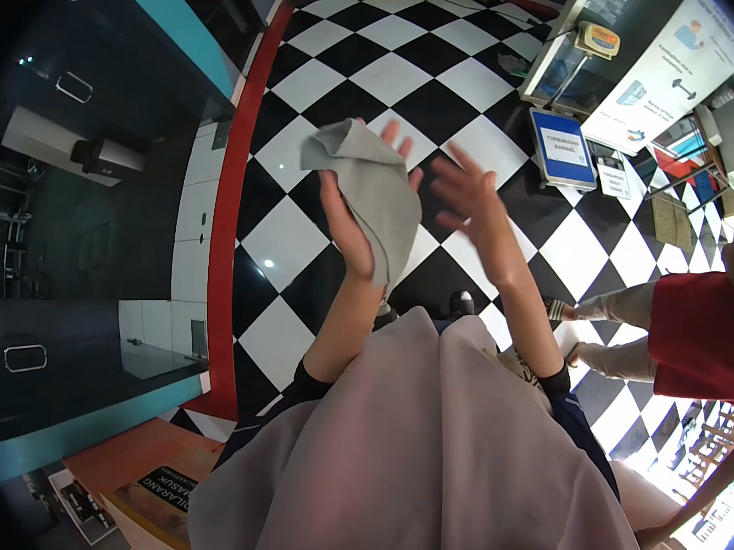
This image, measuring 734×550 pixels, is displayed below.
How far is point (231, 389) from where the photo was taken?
1482 millimetres

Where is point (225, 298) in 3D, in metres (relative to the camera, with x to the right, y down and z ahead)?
(-0.834, 0.135, 1.518)

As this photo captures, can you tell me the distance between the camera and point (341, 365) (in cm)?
32.6

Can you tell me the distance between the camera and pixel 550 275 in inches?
51.37

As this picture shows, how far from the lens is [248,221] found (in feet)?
5.01

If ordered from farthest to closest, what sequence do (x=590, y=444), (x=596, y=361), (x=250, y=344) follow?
(x=250, y=344), (x=596, y=361), (x=590, y=444)

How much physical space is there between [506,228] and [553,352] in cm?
18.1

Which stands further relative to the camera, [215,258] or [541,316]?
[215,258]

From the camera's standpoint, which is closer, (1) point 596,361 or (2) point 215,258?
(1) point 596,361

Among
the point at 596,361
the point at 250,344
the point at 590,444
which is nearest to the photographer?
the point at 590,444

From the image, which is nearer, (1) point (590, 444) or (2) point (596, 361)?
(1) point (590, 444)

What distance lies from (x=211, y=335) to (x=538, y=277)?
6.322 ft

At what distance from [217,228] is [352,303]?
1599mm

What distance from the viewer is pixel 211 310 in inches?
60.31

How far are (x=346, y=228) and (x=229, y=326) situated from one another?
1.53 m

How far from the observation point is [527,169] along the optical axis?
1414 mm

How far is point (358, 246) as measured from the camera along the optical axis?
0.734 ft

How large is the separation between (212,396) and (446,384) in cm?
172.4

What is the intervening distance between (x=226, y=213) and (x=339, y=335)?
154.9cm

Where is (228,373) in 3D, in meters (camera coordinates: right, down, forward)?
(-0.839, 0.582, 1.484)

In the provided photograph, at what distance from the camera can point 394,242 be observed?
0.833 feet

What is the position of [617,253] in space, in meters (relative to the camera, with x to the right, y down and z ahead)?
(1.536, -0.146, 1.225)

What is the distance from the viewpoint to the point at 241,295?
149.4 cm
